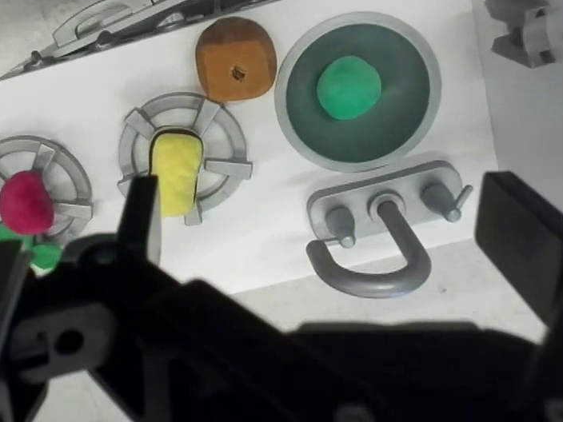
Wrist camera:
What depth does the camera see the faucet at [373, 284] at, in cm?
47.0 cm
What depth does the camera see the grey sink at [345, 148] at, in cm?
59.5 cm
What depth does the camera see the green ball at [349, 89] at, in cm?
58.1 cm
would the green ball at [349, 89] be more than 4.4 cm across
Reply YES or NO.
YES
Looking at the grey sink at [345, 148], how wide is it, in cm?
16.1 cm
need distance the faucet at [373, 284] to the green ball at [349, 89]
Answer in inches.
7.9 in
